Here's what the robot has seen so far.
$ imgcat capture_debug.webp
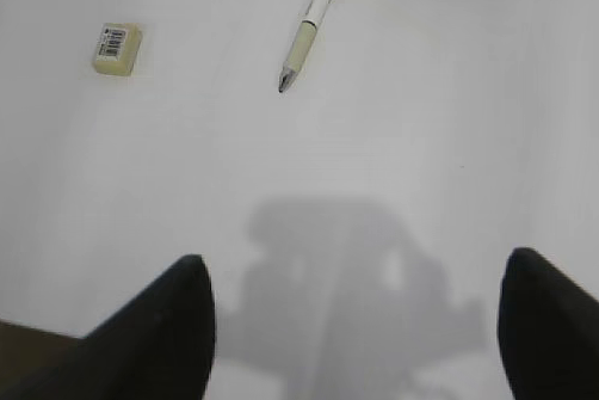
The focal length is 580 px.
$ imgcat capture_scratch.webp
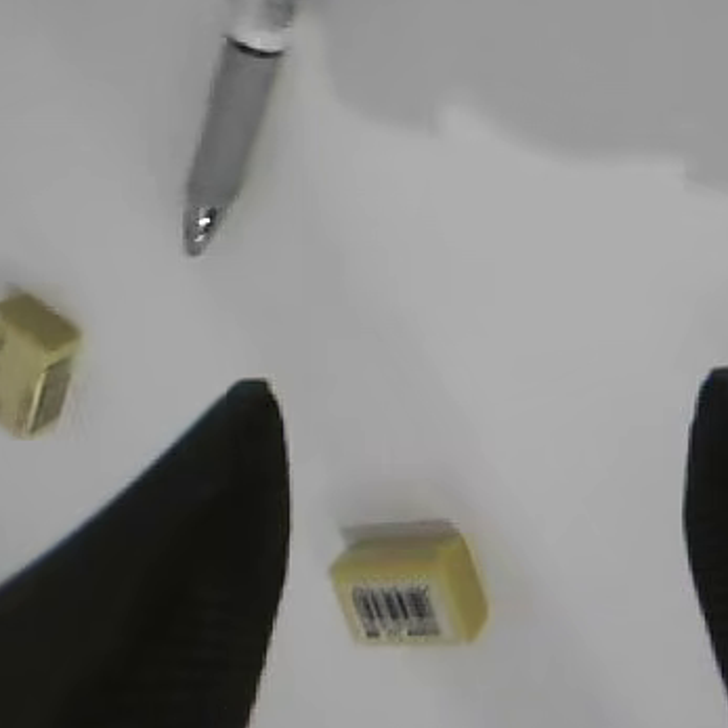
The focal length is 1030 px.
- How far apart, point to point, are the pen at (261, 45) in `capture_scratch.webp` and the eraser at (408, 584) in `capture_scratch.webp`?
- 12.2 centimetres
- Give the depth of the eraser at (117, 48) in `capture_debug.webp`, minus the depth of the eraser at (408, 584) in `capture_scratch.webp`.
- 13.6 centimetres
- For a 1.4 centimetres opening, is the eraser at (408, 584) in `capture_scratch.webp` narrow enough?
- No
